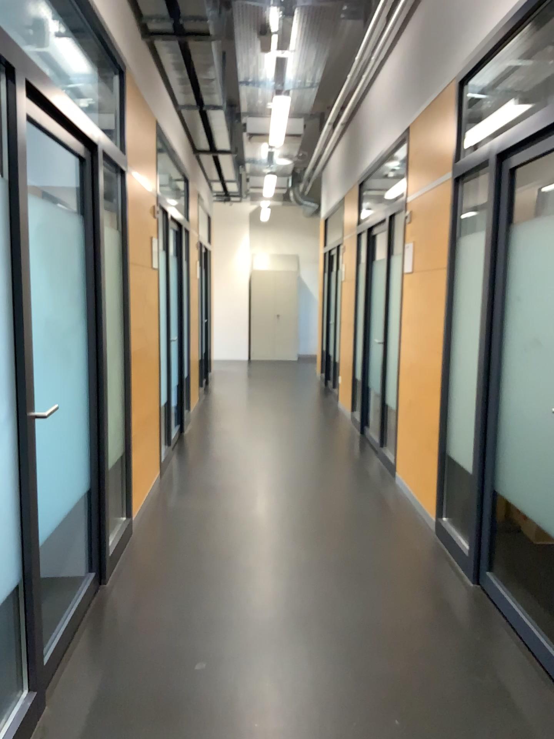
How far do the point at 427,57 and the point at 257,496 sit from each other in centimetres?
310

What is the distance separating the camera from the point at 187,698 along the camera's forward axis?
2154 mm

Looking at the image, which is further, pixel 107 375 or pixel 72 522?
pixel 107 375

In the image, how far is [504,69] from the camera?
3.77m

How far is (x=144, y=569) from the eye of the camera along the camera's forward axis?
10.3 ft

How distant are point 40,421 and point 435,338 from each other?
96.7 inches

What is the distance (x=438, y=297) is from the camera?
3801 mm

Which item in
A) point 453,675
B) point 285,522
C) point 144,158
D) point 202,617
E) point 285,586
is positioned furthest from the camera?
point 144,158

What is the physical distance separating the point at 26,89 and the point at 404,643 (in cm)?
246

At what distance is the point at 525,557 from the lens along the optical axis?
134 inches

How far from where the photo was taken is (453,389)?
3.46 m

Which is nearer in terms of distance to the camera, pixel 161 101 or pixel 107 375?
pixel 107 375

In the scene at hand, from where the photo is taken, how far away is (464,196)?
12.6ft

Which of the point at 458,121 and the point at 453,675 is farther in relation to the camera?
the point at 458,121

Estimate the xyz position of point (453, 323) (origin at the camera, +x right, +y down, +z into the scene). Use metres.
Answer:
(0.99, -0.25, 3.50)

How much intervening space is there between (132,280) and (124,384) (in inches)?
23.6

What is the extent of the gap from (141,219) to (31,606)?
2.34 metres

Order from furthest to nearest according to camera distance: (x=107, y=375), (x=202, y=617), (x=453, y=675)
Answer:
(x=107, y=375), (x=202, y=617), (x=453, y=675)

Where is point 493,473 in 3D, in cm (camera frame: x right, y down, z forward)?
(99, 49, 283)

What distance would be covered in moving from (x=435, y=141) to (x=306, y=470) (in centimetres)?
259

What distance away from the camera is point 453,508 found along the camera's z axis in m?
3.33

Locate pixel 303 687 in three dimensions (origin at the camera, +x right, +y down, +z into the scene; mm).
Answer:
(90, 1153, 2230)

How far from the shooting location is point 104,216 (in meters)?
3.40
